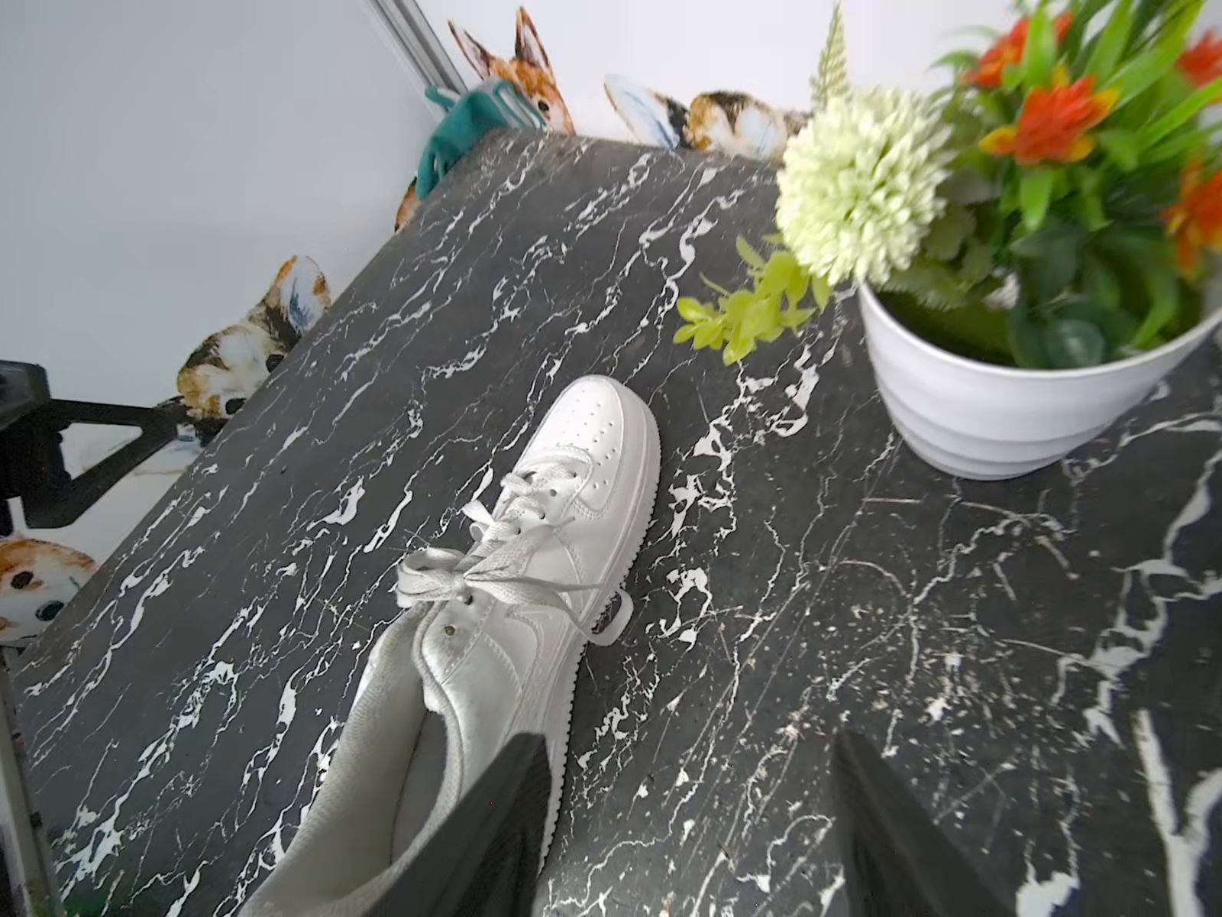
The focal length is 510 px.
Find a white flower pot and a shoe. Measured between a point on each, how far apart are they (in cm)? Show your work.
White flower pot: pixel (987, 422), depth ≈ 20.4 cm
Shoe: pixel (467, 679), depth ≈ 22.1 cm
Offset across the image ≈ 23.7 cm
Depth offset = 22.1 − 20.4 = 1.7 cm
Distance = √(offset across the image² + depth offset²) = √(23.7² + 1.7²) = 23.8 cm
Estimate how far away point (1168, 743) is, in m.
0.210
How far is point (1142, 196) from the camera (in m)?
0.169
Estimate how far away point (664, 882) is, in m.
0.242
